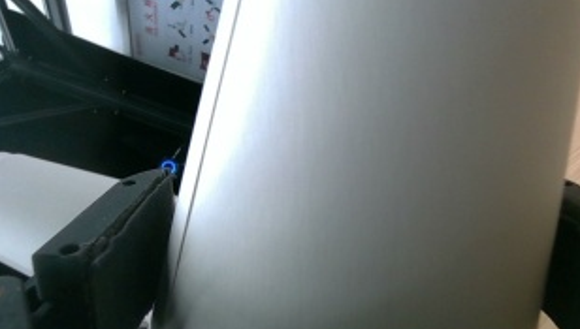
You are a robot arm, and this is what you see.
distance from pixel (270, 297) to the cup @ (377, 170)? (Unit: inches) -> 1.0 inches or so.
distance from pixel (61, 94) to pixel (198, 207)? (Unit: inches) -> 73.8 inches or so.
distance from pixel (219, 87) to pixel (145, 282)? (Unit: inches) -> 1.6 inches or so.
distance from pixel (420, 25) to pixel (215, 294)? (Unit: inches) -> 1.9 inches or so.
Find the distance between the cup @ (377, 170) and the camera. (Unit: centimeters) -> That's 5.6 centimeters.
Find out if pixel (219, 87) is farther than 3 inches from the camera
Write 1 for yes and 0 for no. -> 0
